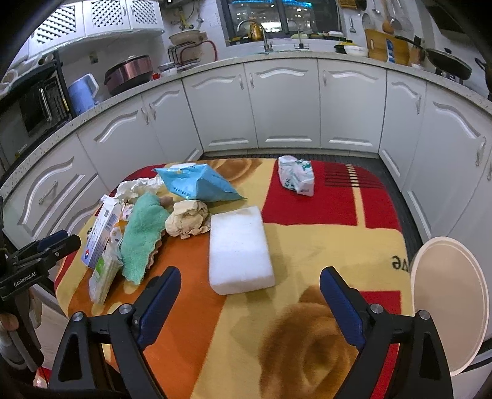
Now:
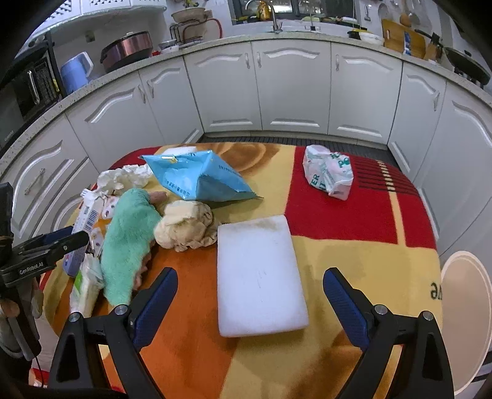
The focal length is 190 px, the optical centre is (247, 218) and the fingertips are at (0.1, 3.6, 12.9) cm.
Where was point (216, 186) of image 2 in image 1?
[210, 187]
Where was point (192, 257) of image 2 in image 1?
[193, 242]
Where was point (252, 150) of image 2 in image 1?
[241, 164]
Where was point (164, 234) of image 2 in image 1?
[172, 224]
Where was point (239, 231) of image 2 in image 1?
[225, 218]
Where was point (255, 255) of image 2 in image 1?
[236, 232]
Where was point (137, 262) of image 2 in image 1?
[151, 246]
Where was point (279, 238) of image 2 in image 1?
[253, 220]
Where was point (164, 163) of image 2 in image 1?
[172, 173]
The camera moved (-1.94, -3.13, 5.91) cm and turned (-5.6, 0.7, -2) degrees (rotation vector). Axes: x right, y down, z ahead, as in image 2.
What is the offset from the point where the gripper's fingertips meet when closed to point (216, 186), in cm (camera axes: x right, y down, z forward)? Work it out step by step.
Match in image 1: (210, 187)
Lens distortion: small
With the camera's turn undone = (210, 187) rotated by (5.6, -0.7, 2) degrees = (208, 166)
Shift in y = 166 - 186 = -20 px
Pixels from centre = 166 - 218 = -52 px
Depth = (focal length * move down - pixels from centre * move ahead) / shift = (190 * (-3.13) - (-52) * 5.91) / (-20) = (-594.7 - (-307.32)) / (-20) = -287.38 / (-20) = 14.4 cm
Right of the camera = (x - centre x) * depth / focal length = (216 - 247) * 14.4 / 190 = -2.3 cm
Down from the camera = (y - centre y) * depth / focal length = (186 - 218) * 14.4 / 190 = -2.4 cm
From the fingertips = (right, down, depth) - fingertips = (-2.3, -2.4, 14.4) - (0.1, 3.6, 12.9) = (-2.4, -6.0, 1.5) cm
If I closed now, would that point be between the fingertips? no
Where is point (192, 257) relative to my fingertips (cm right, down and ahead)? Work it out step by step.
Match in image 1: (193, 242)
Lens distortion: small
With the camera's turn undone = (193, 242) rotated by (5.6, -0.7, 2) degrees = (190, 221)
Shift in y = 221 - 257 = -36 px
Pixels from centre = 221 - 218 = 3 px
Depth = (focal length * move down - pixels from centre * move ahead) / shift = (190 * (-3.13) - 3 * 5.91) / (-36) = (-594.7 - 17.73) / (-36) = -612.43 / (-36) = 17.0 cm
Right of the camera: about -5.2 cm
Down from the camera: about 3.6 cm
From the fingertips = (right, down, depth) - fingertips = (-5.2, 3.6, 17.0) - (0.1, 3.6, 12.9) = (-5.3, 0.0, 4.1) cm
If I closed now, would that point be between the fingertips? no
